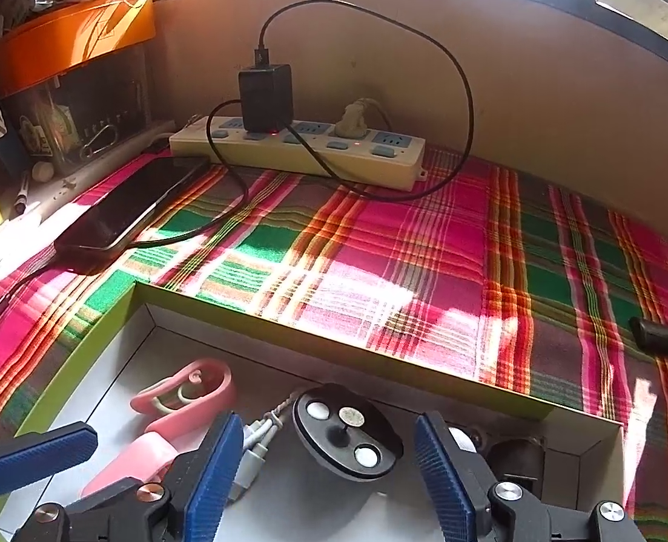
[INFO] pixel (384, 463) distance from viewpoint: 0.125 metres
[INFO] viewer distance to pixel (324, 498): 0.128 metres
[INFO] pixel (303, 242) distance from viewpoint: 0.248 metres
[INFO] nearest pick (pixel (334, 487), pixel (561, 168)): pixel (334, 487)
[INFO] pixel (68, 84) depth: 0.321 metres
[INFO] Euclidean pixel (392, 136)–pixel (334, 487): 0.309 metres
